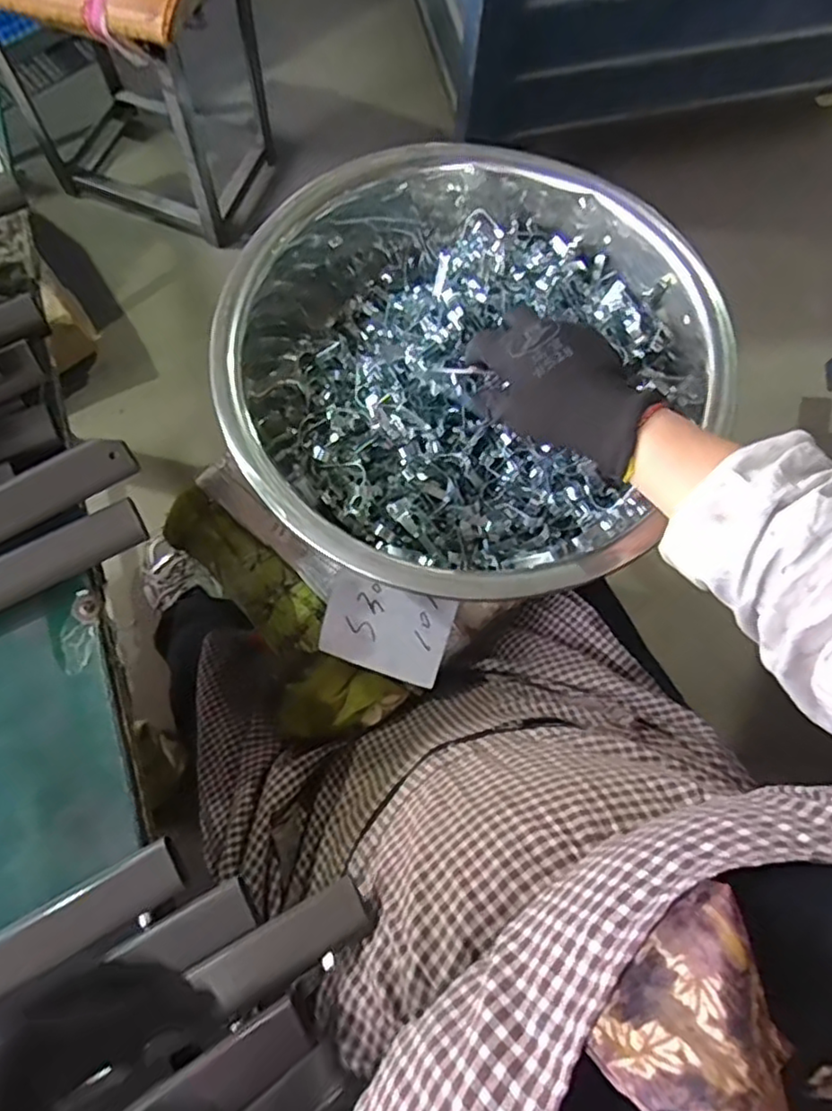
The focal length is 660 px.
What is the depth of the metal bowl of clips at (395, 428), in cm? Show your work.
Endpoints: (208, 364), (737, 364)
Physical span ≈ 43.1 cm
Span in the image = 737 - 208 = 529 px
Distance from the camera = focal length × physical span / span in the image = 660 × 43.1 / 529 = 53.8 cm
